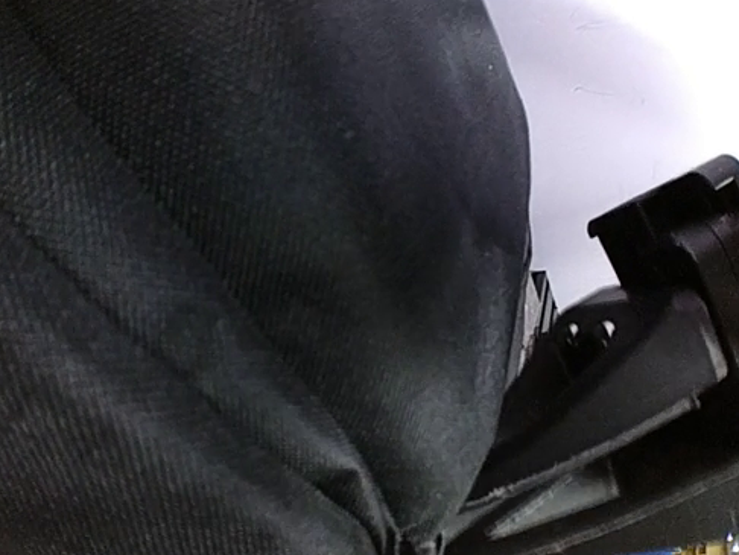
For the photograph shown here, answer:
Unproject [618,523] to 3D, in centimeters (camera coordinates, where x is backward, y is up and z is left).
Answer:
(-9.2, -5.1, -5.2)

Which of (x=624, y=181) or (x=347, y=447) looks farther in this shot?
(x=624, y=181)

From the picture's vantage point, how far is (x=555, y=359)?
14.0cm

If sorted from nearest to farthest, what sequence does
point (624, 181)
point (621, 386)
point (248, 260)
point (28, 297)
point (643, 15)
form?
point (28, 297) < point (248, 260) < point (621, 386) < point (643, 15) < point (624, 181)

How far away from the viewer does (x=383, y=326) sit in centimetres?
8.4

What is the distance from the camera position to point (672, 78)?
0.473 meters

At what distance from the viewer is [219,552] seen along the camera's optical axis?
0.058 m

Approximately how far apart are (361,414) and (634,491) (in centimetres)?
6.3

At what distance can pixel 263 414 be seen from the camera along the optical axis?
6.7cm

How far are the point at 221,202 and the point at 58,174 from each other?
22mm

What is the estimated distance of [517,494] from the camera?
100mm

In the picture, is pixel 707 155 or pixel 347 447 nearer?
pixel 347 447

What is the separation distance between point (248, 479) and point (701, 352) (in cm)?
8.5

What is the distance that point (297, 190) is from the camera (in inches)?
2.91

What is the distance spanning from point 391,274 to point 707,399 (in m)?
0.073

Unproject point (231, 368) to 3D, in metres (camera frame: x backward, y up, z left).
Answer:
(-0.065, -0.012, 0.018)

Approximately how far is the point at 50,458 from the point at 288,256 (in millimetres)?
42

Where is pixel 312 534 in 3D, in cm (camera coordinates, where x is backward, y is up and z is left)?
(-6.5, -3.5, 0.8)

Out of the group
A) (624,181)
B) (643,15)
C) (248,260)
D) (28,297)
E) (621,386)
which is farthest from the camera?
(624,181)

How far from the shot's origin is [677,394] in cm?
8.8

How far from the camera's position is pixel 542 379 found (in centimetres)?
13.7

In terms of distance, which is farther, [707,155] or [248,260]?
[707,155]

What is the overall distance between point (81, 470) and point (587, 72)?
58.3 centimetres
